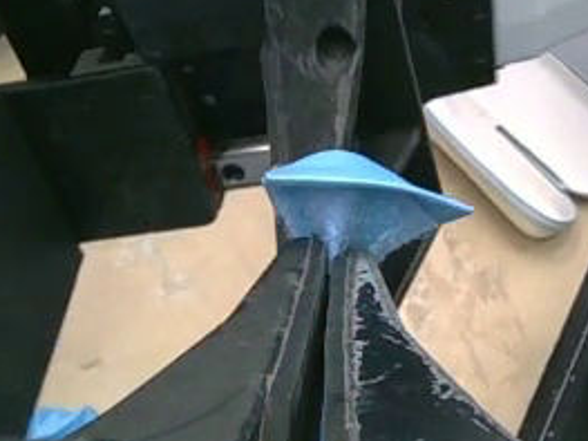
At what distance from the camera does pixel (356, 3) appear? 18.1 cm
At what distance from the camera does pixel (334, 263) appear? 13.3 cm
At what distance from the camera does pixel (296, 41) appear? 18.5 cm
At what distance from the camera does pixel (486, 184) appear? 73.2 cm
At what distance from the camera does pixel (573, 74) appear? 80.6 cm
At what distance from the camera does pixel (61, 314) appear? 23.4 cm
